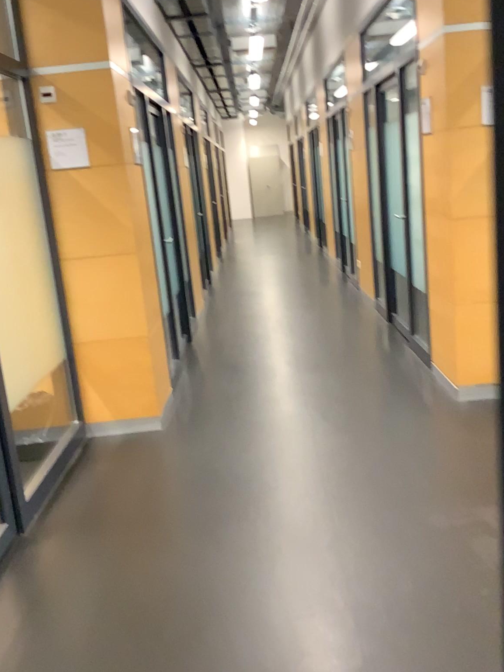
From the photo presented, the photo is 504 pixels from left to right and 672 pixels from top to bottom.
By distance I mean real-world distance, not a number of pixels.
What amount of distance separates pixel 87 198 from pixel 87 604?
223 centimetres

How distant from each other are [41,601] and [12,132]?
249 centimetres

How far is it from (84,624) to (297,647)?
75cm

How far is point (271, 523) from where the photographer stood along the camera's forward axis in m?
2.99

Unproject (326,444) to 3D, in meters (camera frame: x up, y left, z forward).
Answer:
(-0.59, -0.41, 3.80)

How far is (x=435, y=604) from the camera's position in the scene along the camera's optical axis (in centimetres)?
233

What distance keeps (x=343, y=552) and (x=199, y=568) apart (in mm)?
559

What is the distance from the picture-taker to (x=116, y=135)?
3854mm

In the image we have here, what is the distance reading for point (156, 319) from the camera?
13.4 feet

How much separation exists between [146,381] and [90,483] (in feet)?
2.51

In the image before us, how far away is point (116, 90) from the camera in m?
3.85

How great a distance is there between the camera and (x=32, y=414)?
4184 mm

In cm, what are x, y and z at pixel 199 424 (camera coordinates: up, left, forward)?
(-54, 33, 430)

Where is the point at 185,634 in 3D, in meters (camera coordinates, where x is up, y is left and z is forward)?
(-0.98, 0.22, 2.32)

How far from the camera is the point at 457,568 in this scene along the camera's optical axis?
253 centimetres

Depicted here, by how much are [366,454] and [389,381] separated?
1188mm

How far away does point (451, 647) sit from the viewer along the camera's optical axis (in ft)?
6.95

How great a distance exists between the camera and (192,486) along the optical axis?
11.2ft
